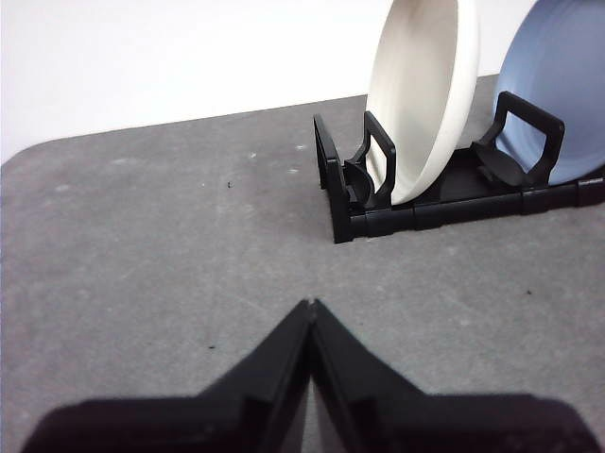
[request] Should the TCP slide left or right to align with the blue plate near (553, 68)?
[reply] Right
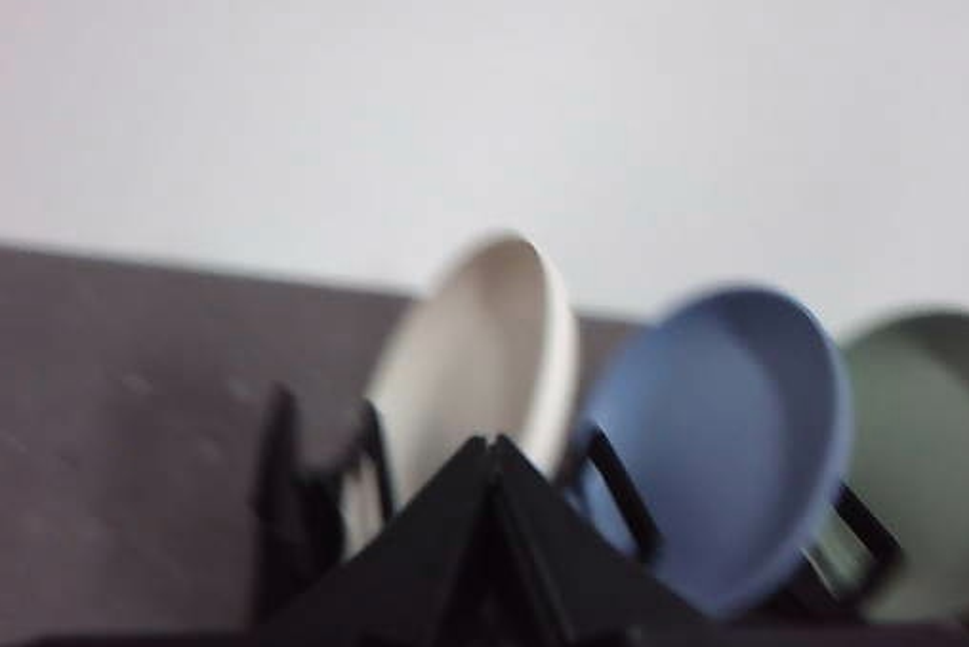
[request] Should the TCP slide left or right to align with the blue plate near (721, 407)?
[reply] Right
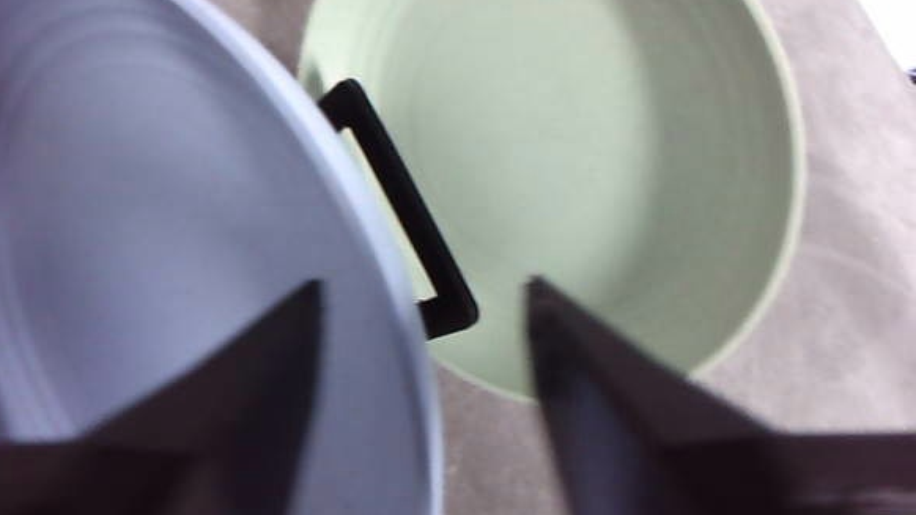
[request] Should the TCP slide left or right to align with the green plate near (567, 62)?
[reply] Right
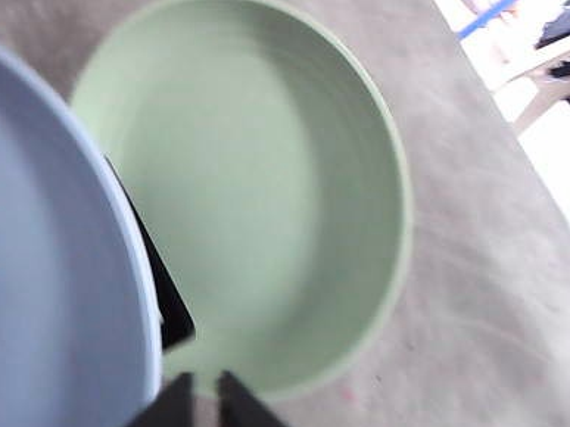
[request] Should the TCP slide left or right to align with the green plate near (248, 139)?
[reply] Right
